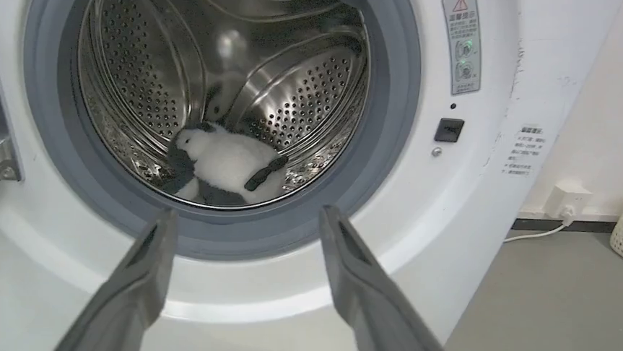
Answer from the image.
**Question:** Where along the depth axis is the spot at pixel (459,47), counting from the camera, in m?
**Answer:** about 0.316 m

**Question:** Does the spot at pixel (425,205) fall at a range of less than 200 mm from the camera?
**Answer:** no

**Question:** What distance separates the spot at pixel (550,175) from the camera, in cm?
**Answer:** about 107.6 cm

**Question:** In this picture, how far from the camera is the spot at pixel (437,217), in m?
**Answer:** about 0.384 m

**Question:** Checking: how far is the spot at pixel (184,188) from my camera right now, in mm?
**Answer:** about 554 mm

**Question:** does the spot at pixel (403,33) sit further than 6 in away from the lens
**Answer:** yes

